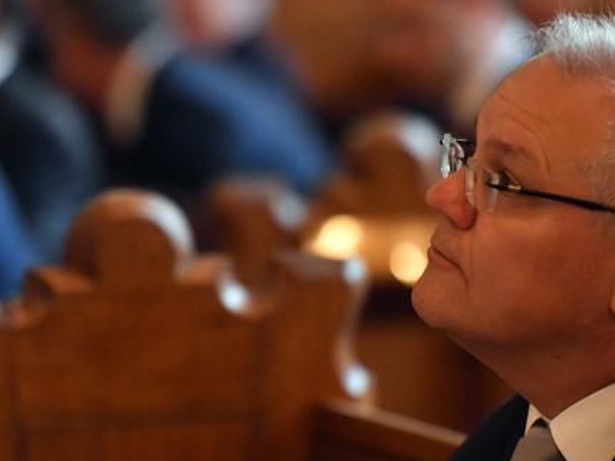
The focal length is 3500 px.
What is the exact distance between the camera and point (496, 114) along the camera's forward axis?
3.51m

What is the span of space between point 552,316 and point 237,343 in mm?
1418

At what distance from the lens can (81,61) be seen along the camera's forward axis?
11.5 m

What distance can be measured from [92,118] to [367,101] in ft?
9.98

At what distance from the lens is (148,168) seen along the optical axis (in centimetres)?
1133

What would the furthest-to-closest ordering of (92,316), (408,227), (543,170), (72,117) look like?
(72,117) > (408,227) > (92,316) > (543,170)

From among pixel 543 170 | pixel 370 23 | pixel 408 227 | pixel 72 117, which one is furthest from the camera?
pixel 370 23

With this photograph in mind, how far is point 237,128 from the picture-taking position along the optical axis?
37.7 feet

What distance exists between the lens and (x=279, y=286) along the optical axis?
15.9 feet

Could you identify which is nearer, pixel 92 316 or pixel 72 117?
pixel 92 316

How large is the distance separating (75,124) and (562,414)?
6.91 meters

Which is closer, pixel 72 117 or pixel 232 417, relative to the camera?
pixel 232 417

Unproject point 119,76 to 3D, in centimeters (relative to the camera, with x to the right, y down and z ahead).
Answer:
(-62, -51, 1150)

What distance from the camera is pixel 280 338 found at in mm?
4821

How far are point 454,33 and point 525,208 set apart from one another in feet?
26.1

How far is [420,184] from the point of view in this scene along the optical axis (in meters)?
7.83

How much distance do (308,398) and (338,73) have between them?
10199 mm

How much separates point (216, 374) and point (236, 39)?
979 centimetres

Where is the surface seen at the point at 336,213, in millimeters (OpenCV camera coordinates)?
(65, -38, 7718)

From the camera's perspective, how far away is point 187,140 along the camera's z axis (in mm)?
11332

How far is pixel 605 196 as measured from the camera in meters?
3.35

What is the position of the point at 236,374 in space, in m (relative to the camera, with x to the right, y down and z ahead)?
(-0.10, 0.20, 4.79)

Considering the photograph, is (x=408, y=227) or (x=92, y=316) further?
(x=408, y=227)
